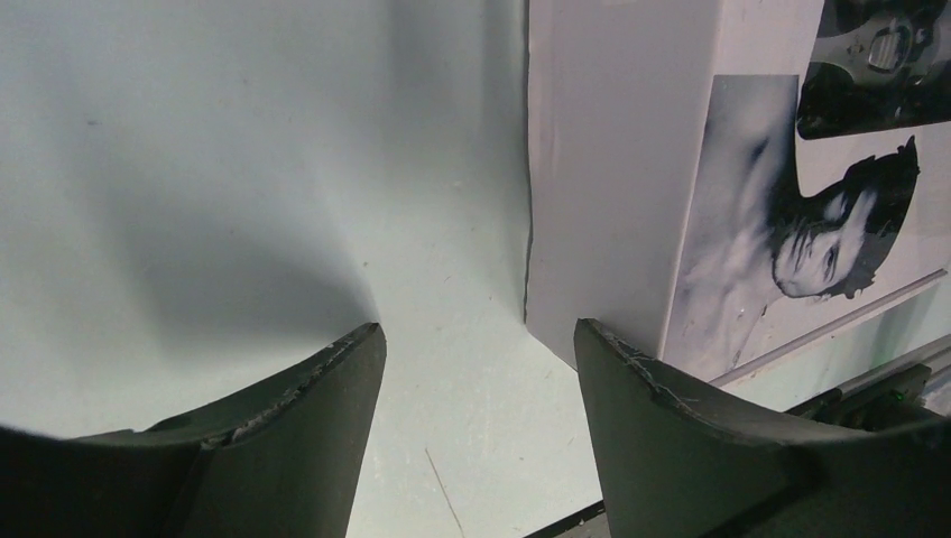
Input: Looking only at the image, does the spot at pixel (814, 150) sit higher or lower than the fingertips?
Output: The spot at pixel (814, 150) is higher in the image.
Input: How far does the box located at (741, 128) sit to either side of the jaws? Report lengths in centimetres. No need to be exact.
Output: For the box located at (741, 128): 6 centimetres to the right.
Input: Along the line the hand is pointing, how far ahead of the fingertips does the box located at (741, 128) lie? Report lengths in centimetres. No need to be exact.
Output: About 1 centimetre, forward only.
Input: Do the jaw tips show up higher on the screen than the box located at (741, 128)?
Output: No.
